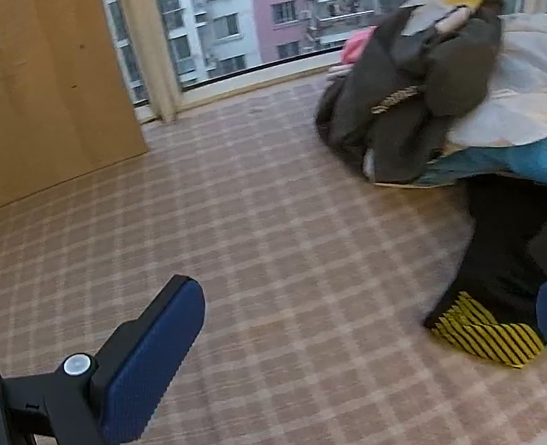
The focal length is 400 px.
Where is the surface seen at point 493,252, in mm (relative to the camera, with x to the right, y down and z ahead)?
(223, 37, 368)

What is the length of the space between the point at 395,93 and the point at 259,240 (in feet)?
0.79

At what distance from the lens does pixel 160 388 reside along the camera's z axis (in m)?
0.09

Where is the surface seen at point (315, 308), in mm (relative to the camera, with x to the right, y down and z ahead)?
(41, 88, 404)

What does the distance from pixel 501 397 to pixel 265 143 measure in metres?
0.47

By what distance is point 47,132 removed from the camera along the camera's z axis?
58.1 cm

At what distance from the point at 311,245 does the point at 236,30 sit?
44.2 centimetres

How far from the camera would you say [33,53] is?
497 mm

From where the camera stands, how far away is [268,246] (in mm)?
471

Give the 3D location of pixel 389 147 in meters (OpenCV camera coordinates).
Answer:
(0.137, -0.088, 0.455)

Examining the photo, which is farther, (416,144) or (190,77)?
(190,77)

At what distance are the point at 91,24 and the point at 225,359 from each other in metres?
0.48

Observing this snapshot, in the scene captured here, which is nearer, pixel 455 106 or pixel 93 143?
pixel 455 106

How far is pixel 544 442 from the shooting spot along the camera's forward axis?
254 mm

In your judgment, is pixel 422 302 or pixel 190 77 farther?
pixel 190 77

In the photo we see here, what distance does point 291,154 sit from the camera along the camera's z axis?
0.58 m

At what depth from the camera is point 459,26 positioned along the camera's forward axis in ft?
1.37

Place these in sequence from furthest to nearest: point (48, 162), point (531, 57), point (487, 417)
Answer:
point (48, 162) > point (531, 57) > point (487, 417)

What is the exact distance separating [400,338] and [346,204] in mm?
190

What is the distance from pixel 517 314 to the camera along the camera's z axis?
0.33 meters

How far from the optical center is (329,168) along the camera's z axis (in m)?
0.54

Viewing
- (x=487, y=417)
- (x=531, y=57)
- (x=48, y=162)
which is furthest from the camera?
(x=48, y=162)

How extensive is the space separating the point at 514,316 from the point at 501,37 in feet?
1.20
